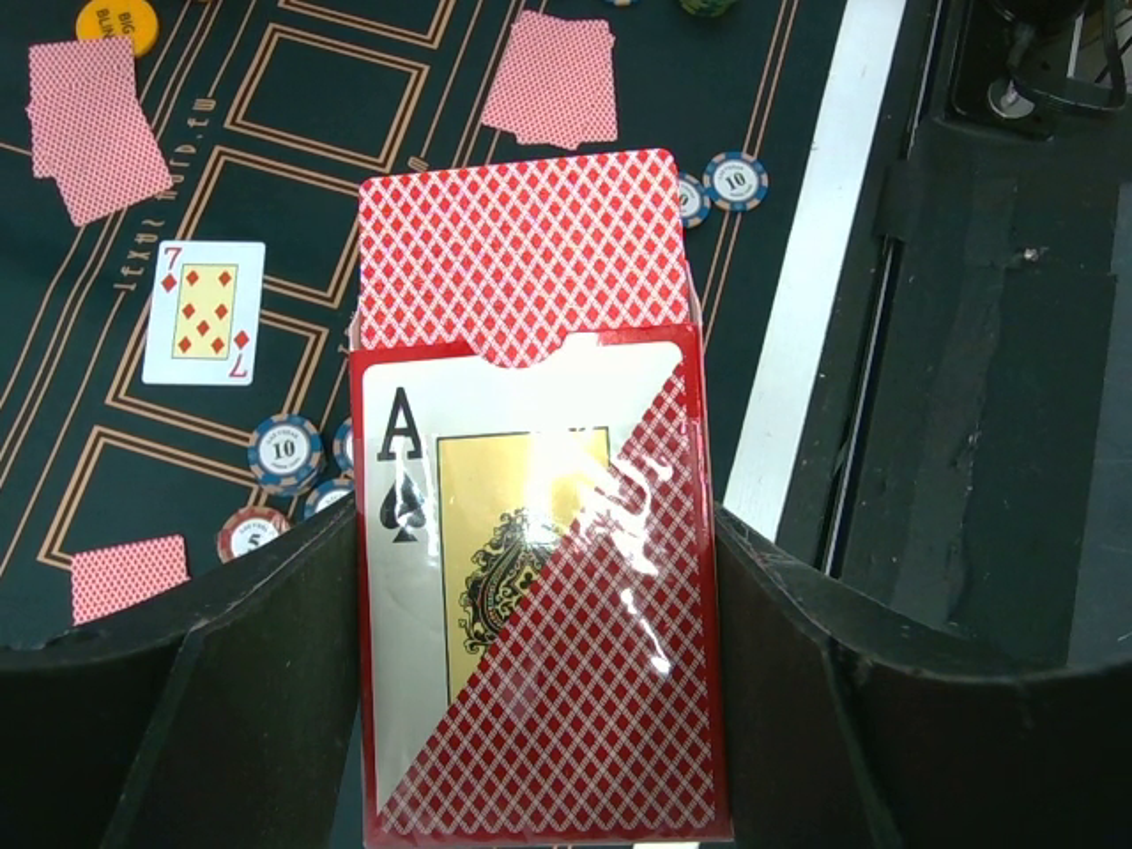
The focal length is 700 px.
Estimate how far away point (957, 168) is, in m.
0.438
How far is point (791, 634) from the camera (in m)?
0.078
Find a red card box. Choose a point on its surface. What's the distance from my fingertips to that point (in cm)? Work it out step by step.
Where the fingertips would meet: at (538, 512), depth ≈ 14.9 cm
Red card box: at (531, 637), depth ≈ 12.3 cm
Forward = object depth − fingertip depth = 12.3 − 14.9 = -2.6 cm
Right of the fingertips ≈ 0.0 cm
Down from the fingertips ≈ 1.9 cm
Total distance = √(forward² + right² + down²) = √((-2.6)² + 0.0² + 1.9²) = 3.2 cm
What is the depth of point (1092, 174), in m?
0.440
